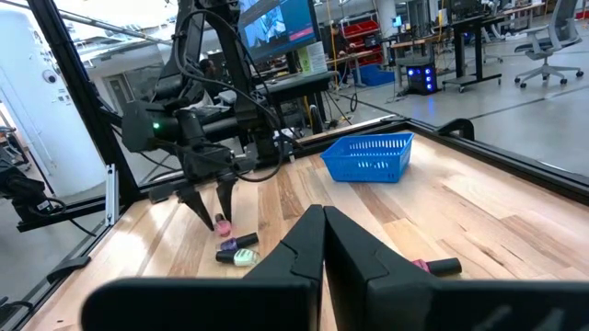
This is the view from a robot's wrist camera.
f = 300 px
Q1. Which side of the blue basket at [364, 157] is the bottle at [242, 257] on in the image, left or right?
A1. left

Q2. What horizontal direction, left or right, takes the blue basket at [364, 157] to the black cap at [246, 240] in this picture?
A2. left

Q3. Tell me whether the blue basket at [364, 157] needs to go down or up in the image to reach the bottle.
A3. down

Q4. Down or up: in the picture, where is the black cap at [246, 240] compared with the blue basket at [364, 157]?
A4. down

